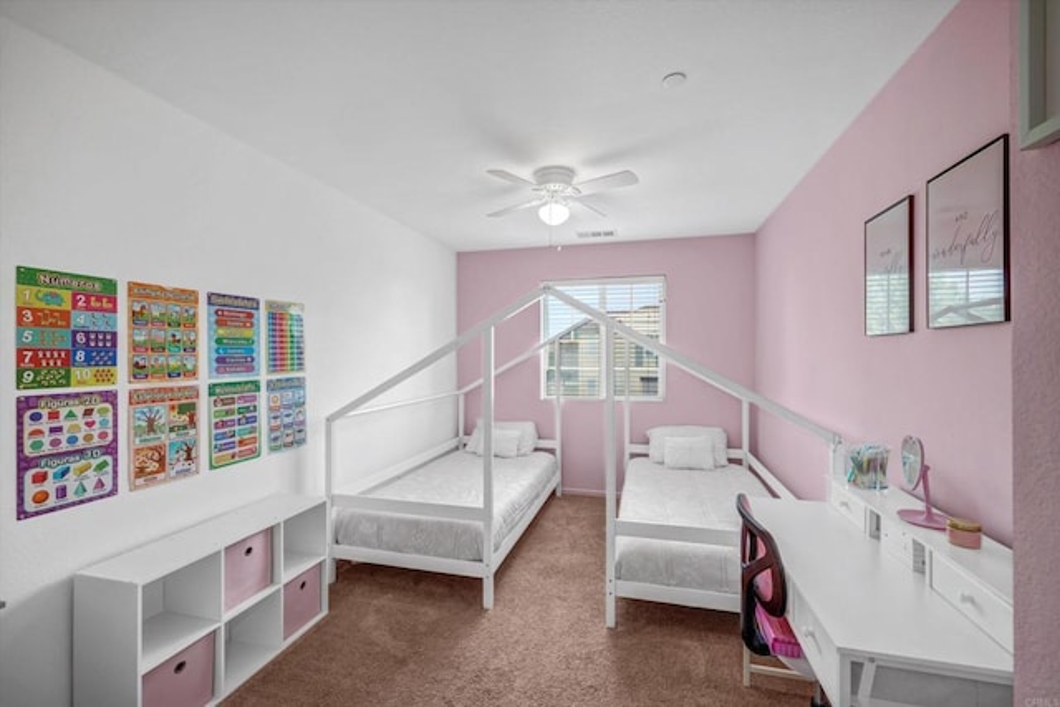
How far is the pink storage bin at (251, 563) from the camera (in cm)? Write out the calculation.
Edges: (272, 528), (225, 609)
Physical span ≈ 41.8 cm
Span in pixels = √((272 − 225)² + (609 − 528)²) = 94 px
Focal length ≈ 460 px
Depth = focal length × physical span ÷ span in pixels = 460 × 41.8 ÷ 94 = 204.6 cm
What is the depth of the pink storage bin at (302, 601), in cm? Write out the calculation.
Edges: (320, 564), (283, 639)
Physical span ≈ 42.9 cm
Span in pixels = √((320 − 283)² + (639 − 564)²) = 84 px
Depth = focal length × physical span ÷ span in pixels = 460 × 42.9 ÷ 84 = 234.9 cm
